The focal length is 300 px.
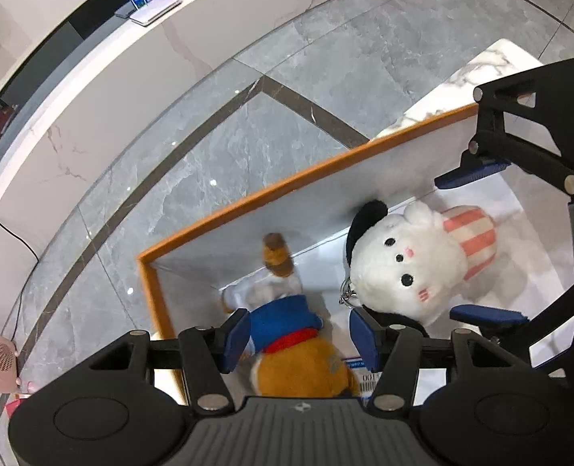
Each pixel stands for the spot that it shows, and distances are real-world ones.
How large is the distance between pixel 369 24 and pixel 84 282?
138.3cm

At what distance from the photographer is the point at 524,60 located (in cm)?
28.1

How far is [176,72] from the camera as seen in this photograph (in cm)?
90.6

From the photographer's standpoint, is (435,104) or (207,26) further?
(207,26)

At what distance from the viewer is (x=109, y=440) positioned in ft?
0.133

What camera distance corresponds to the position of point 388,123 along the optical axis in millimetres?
757

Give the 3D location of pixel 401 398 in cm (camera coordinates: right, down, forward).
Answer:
(2.6, 3.8, 5.8)

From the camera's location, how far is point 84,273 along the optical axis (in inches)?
32.56

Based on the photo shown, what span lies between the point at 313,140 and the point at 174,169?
427 millimetres

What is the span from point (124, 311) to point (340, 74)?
3.183 feet

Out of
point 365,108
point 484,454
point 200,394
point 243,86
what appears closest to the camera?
point 484,454

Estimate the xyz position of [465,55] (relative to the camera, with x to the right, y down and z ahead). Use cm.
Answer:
(62.6, -64.6, 79.0)

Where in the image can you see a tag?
[365, 379]

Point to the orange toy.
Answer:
[301, 371]

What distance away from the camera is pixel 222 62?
1.000 meters

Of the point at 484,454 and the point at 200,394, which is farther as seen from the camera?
the point at 200,394

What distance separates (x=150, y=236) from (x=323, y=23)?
100.5 centimetres

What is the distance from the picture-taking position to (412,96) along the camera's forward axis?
77.0cm

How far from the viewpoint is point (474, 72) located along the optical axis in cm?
28.9

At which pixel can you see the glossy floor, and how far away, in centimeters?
(204, 144), 86.8 centimeters
